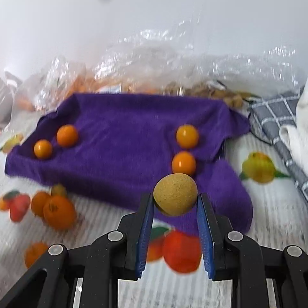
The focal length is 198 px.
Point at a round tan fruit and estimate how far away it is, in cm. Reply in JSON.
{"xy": [174, 193], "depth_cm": 11.0}
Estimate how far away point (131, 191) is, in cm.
20.7
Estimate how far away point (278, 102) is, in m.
0.312
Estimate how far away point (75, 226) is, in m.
0.206
